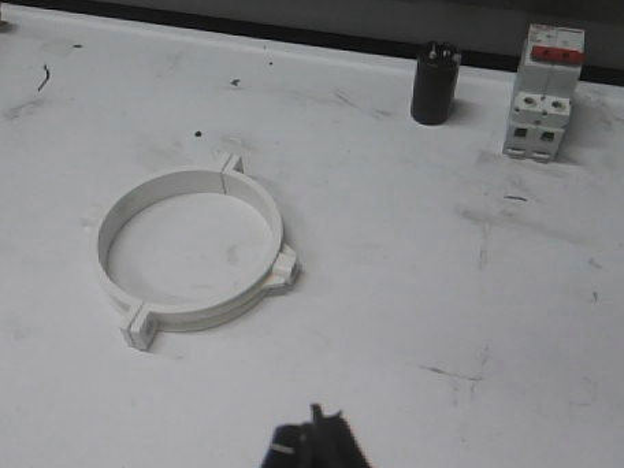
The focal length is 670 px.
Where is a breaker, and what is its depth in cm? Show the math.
Position in the image: (550, 62)
Edge pixels: (513, 86), (571, 99)
Size in pixels = sqrt((571 - 513)**2 + (99 - 86)**2) = 59 px
Actual size ~ 3.8 cm
Depth = focal length * actual size / size in pixels = 670 * 3.8 / 59 = 43.2 cm
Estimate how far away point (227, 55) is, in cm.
56.1
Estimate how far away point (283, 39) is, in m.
0.575
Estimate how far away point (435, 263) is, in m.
0.426
